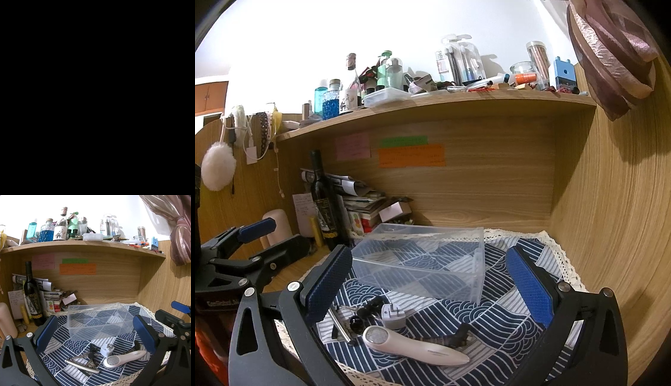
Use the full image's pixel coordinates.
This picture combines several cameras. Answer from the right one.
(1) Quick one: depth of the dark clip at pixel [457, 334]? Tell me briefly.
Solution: Estimated at 20.5 cm.
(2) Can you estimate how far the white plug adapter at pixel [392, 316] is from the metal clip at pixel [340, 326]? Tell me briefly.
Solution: Best guess: 10.0 cm.
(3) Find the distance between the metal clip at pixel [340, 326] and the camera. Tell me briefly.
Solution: 22.5 cm from the camera.
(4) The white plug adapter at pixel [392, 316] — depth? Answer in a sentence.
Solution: It's 23.3 cm away.
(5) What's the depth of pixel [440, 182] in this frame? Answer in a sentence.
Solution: It's roughly 52.8 cm from the lens.
